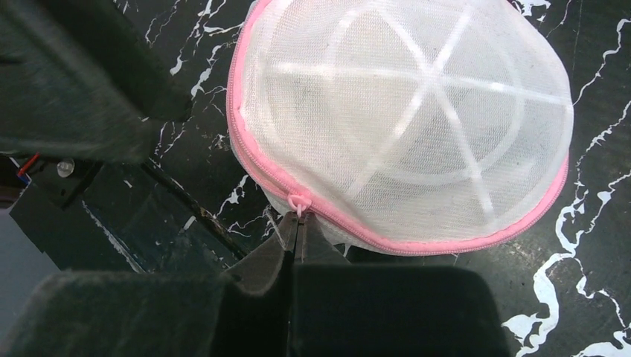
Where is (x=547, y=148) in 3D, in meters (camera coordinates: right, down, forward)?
(0.103, -0.015, 0.143)

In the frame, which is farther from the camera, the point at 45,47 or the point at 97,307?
the point at 45,47

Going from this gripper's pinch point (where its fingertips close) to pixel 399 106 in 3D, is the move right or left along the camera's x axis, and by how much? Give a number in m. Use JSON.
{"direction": "right", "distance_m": 0.042}

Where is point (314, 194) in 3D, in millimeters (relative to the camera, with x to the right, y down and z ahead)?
(-1, 5, 138)

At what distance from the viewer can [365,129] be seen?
13.4 cm

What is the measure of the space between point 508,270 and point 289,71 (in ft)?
0.605

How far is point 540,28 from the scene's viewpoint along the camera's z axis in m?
0.228

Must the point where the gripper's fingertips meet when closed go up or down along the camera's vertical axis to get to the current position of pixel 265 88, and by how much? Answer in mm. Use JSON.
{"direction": "up", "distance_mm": 57}

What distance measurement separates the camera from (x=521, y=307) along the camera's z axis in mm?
201

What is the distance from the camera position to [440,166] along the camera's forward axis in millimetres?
137

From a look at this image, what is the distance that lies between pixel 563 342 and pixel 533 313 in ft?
0.070

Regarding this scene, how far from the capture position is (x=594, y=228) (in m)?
0.199

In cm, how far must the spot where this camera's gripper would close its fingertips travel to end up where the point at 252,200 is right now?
11.6

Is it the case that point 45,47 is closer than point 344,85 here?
Yes

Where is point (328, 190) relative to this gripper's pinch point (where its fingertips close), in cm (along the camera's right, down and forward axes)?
(1.3, -1.4, -1.2)

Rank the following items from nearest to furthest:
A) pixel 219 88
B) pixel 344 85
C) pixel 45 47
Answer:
pixel 45 47
pixel 344 85
pixel 219 88

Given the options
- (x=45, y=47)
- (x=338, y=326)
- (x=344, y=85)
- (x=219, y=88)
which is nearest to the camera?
(x=338, y=326)

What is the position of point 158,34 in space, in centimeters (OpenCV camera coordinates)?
(-15.4, -14.4, 31.3)

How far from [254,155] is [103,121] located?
0.059 metres

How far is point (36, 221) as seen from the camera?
12.14 inches

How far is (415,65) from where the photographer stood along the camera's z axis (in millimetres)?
132

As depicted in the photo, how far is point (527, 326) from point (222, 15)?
342 mm

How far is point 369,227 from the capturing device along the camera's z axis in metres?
0.142

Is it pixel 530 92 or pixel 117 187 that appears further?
pixel 117 187

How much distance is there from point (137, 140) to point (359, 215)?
9.0 cm

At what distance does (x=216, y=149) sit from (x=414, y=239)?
0.190 m

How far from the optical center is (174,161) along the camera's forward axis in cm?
28.2
